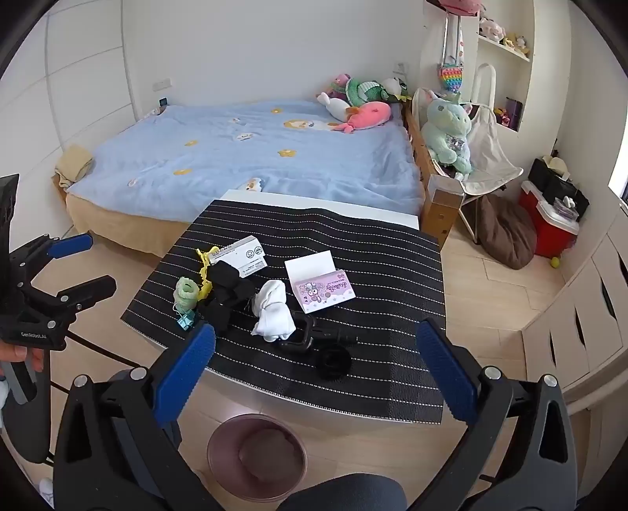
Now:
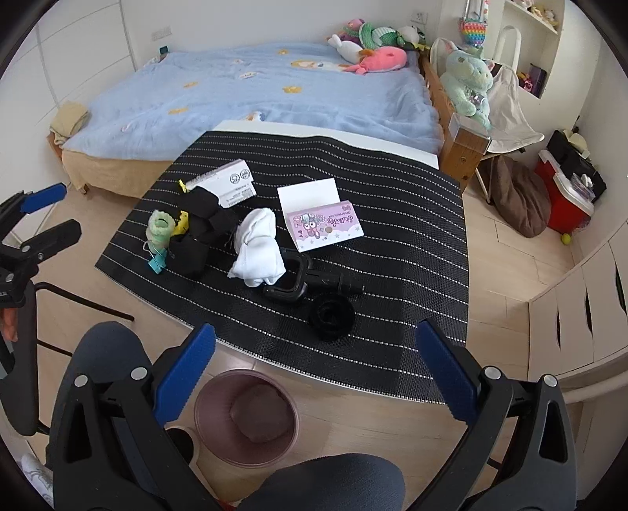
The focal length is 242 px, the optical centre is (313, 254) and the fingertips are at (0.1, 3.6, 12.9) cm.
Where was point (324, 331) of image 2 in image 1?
[328, 373]
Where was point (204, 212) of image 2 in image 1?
[228, 283]
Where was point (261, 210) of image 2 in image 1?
[274, 281]
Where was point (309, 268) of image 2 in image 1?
[314, 325]
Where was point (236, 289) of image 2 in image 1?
[257, 343]
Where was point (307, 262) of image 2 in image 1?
[312, 321]
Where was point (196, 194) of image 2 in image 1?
[220, 268]
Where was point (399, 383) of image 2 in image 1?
[389, 408]
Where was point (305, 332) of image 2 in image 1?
[313, 374]
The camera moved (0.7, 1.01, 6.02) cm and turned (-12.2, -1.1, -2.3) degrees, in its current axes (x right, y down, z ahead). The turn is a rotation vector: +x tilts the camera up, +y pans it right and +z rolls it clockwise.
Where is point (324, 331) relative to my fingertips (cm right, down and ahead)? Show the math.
Match in image 1: (328, 373)
Lens distortion: too large to triangulate
Depth ≈ 17.7 cm
Right of the camera ≈ 0.8 cm
Down from the camera ≈ 5.8 cm
From the fingertips = (right, down, depth) - fingertips = (0.8, 5.8, 17.7) - (0.1, 3.6, 12.9) = (0.7, 2.2, 4.8) cm
If I closed now, would that point be between the fingertips? no
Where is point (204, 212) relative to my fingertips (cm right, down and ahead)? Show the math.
Match in image 1: (228, 283)
Lens distortion: too large to triangulate
Depth ≈ 19.1 cm
Right of the camera ≈ -9.4 cm
Down from the camera ≈ -3.7 cm
From the fingertips = (right, down, depth) - fingertips = (-9.4, -3.7, 19.1) - (0.1, 3.6, 12.9) = (-9.5, -7.3, 6.2) cm
If I closed now, would that point be between the fingertips? no
